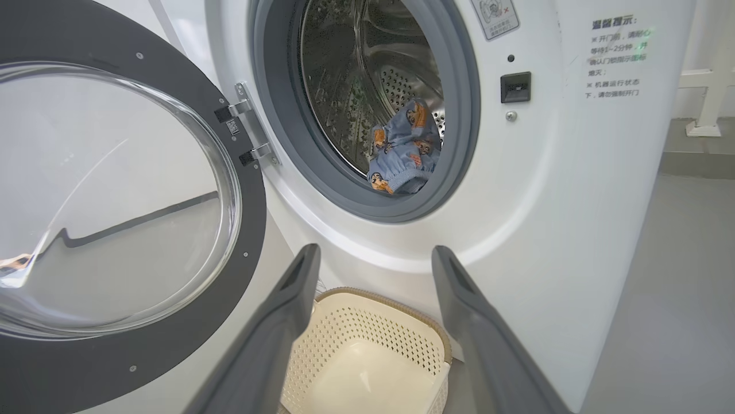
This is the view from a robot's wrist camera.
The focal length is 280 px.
Q1. Guess how far the spot at pixel <354, 299> is from the lens. Report lengths in centimetres.
A1. 52.7 cm

Q2. Guess how far the spot at pixel <625, 149> is from the lens. Report lengths in centimetres.
A2. 17.6 cm

Q3. Guess how far the spot at pixel <190, 26> is from the lens. Report lengths in centimetres.
A3. 38.8 cm

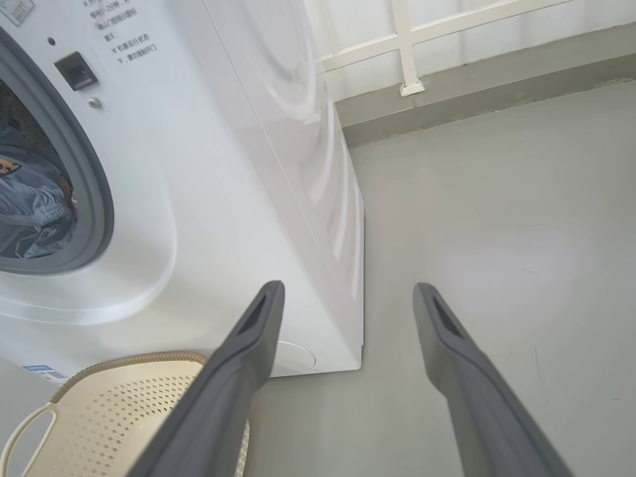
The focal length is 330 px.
Q4. Guess how far the spot at pixel <258, 122> is from the lens. Report lengths in centimetres.
A4. 26.3 cm

Q5. Guess how far the spot at pixel <3, 387> is from the lens. Report lengths in centimetres.
A5. 73.1 cm

Q6. Guess how far the spot at pixel <77, 119> is from the lens. Report lengths in centimetres.
A6. 25.4 cm

